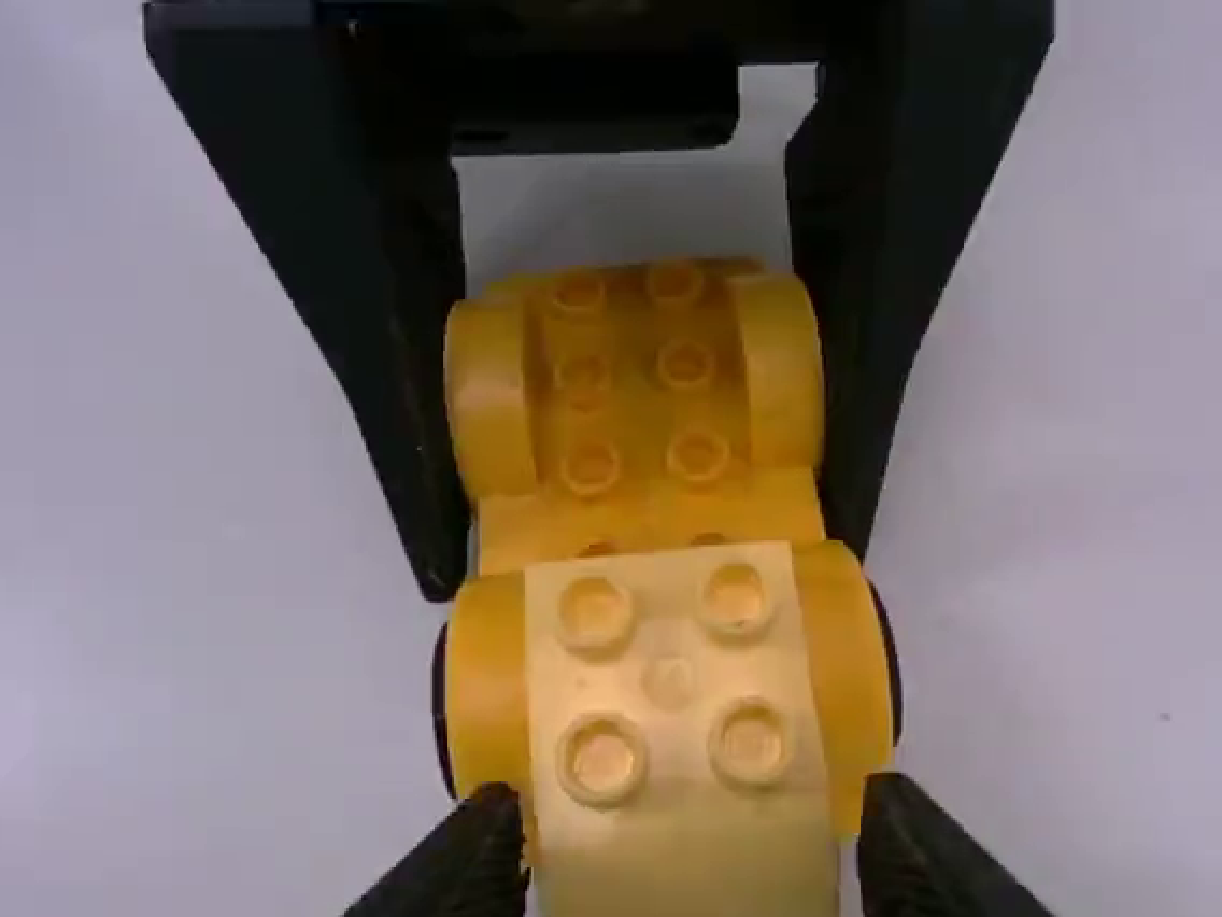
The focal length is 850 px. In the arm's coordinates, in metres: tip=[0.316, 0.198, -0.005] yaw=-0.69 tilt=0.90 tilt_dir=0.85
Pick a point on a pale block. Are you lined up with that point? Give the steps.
Pale block: pixel (680, 676)
Spot straight below the gripper: (697, 825)
Offset right in the image ≈ -0.001 m
Offset up in the image ≈ 0.016 m
Image right, in the arm's axes = (cos(yaw), sin(yaw)) = (cos(-0.69), sin(-0.69)) = (0.771, -0.637)
Image up, in the arm's axes = (-sin(yaw), cos(yaw)) = (0.637, 0.771)
Move = offset right × image right + offset up × image up = -0.001 × (0.771, -0.637) + 0.016 × (0.637, 0.771) = (0.009, 0.013) m
Goal = tip + move = (0.316, 0.198) + (0.009, 0.013) = (0.325, 0.211) m
Length of the move = √(0.009² + 0.013²) = 0.016 m
Lined up (within 0.02 m)? 0.016 < 0.02, so yes
